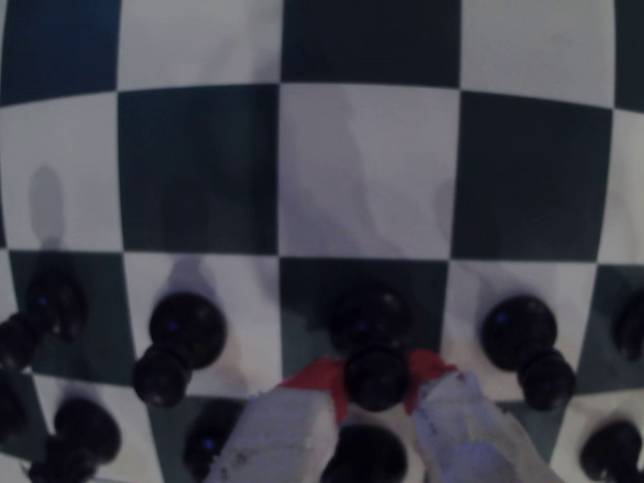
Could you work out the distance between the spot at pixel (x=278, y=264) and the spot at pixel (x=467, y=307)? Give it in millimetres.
~44 mm

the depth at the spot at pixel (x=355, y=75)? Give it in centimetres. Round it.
I'd estimate 11 cm.

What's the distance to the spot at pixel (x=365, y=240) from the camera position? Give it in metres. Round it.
That's 0.12 m.

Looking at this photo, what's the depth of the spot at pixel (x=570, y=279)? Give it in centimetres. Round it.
Somewhere near 12 cm.

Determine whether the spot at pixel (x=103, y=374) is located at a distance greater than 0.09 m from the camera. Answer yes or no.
Yes

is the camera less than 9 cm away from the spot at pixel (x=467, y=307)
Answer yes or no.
No

